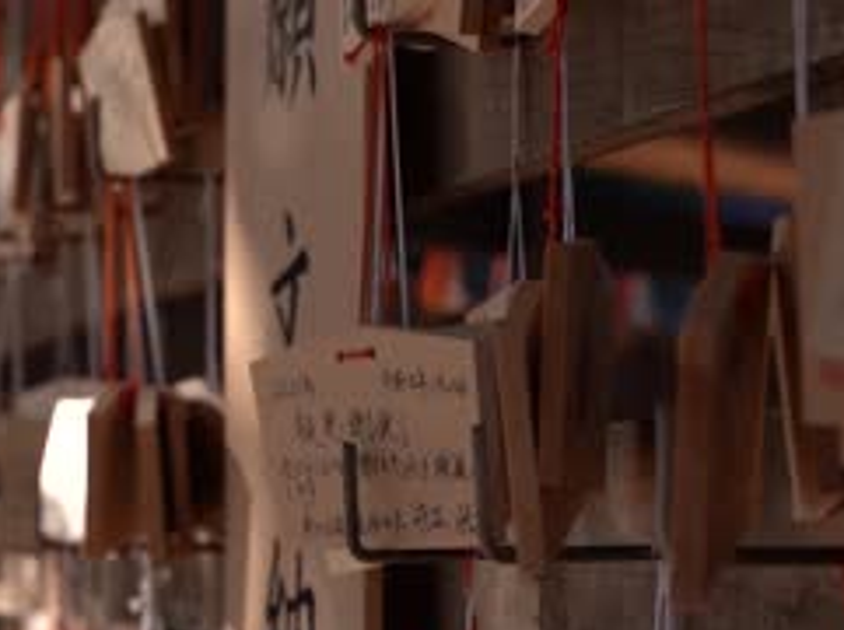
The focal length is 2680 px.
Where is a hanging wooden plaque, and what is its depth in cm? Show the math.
Position in the image: (719, 421)
Edge pixels: (698, 607), (737, 257)
Span in the image = sqrt((737 - 698)^2 + (607 - 257)^2) = 352 px
Actual span: about 9.7 cm
Depth = focal length * actual span / span in the image = 2680 * 9.7 / 352 = 73.9 cm
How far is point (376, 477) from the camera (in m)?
0.920
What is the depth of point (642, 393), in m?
0.835
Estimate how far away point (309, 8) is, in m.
1.071
